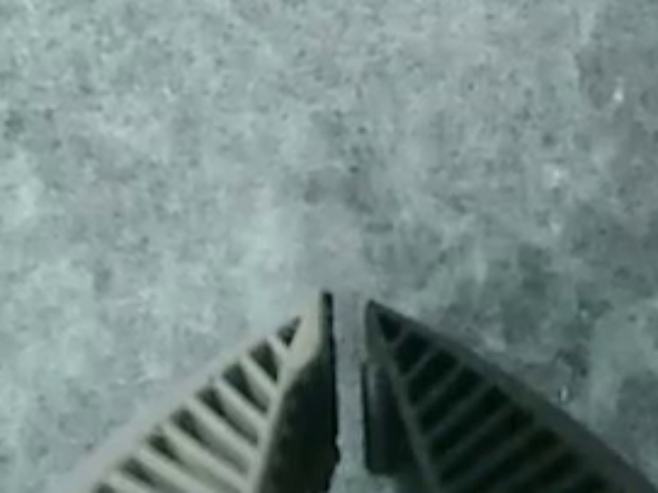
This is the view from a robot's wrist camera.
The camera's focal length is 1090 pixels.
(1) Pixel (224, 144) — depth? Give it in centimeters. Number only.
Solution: 15.4
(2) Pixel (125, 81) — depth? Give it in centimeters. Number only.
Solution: 15.8
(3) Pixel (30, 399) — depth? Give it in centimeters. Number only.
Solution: 15.1
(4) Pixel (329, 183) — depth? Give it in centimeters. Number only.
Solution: 15.1
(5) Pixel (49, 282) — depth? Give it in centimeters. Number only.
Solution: 15.3
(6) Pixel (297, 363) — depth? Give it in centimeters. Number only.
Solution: 12.0
